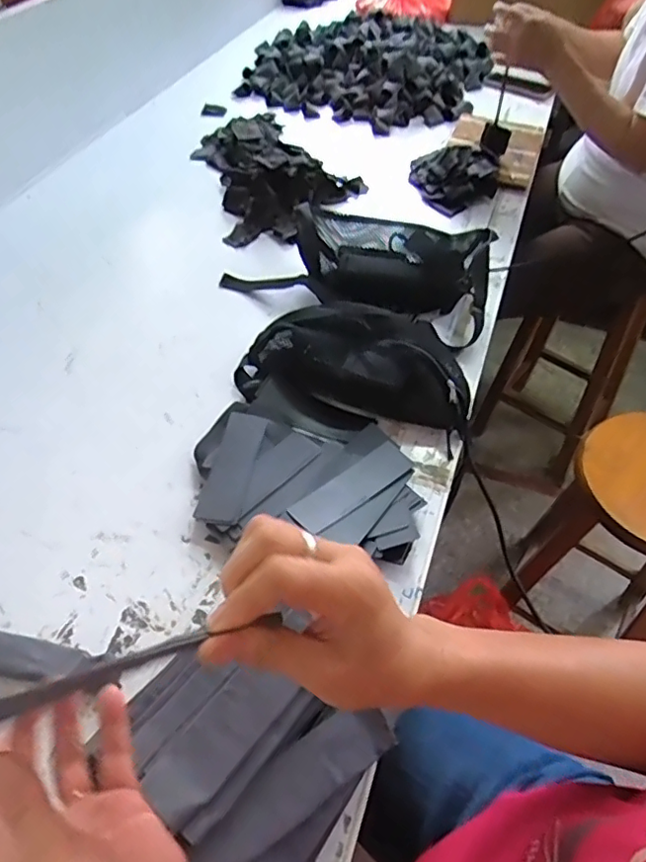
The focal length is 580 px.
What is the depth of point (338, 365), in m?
0.693
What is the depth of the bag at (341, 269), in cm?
85.7
